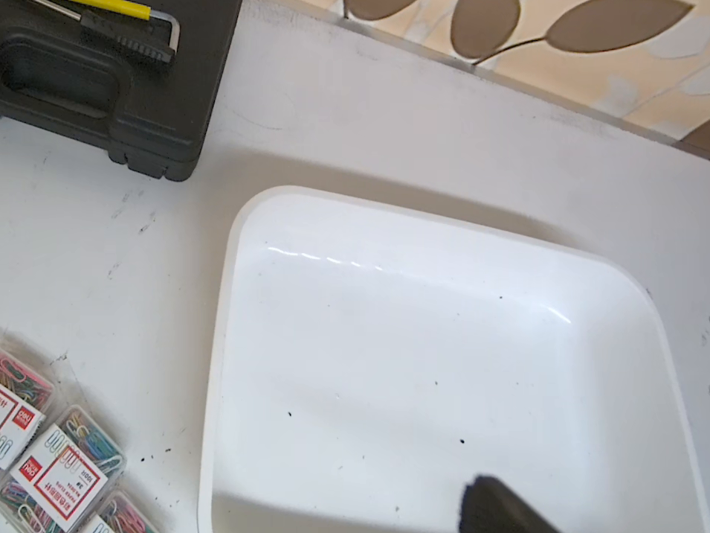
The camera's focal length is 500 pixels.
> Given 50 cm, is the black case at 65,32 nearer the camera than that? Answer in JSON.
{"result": true}
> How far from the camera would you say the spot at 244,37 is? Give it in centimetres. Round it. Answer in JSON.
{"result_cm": 47}
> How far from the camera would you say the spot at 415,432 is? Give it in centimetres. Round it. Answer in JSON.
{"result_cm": 42}
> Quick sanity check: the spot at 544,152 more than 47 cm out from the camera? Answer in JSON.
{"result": true}
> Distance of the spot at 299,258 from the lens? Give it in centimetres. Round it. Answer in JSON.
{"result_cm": 42}
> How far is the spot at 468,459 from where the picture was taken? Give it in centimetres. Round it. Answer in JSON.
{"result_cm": 43}
